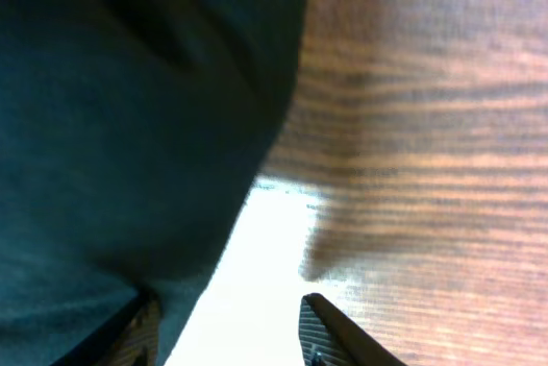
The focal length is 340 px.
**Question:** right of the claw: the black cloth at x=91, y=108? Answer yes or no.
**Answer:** no

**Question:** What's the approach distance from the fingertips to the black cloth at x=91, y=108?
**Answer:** 10 mm

